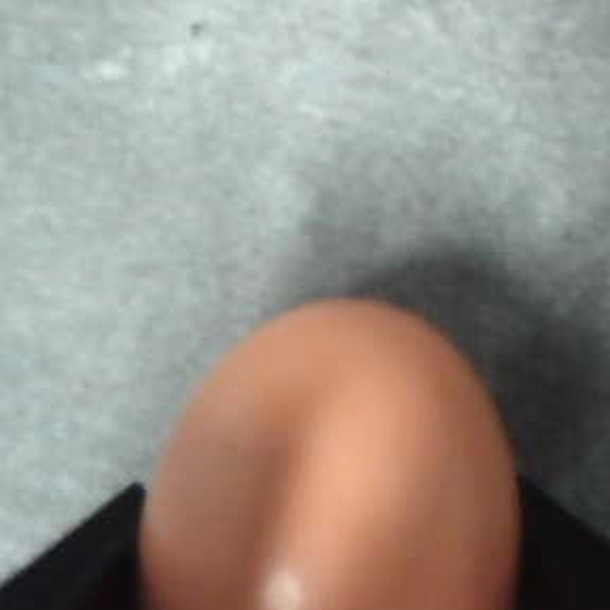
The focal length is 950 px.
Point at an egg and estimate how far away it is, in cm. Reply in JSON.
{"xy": [331, 524], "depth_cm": 8.8}
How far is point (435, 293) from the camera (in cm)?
13.1
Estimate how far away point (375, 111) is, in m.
0.14
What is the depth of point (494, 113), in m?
0.13
